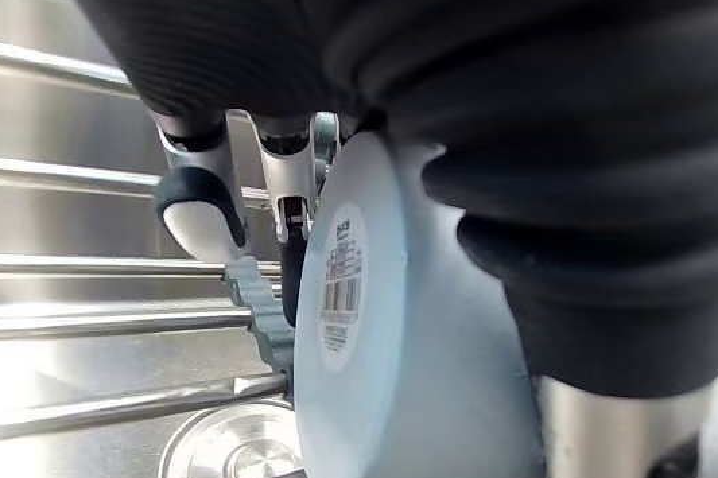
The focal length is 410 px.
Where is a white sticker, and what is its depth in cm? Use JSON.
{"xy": [341, 300], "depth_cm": 9.0}
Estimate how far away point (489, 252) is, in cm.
6.0
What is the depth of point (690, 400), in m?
0.062
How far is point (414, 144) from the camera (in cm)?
6.9
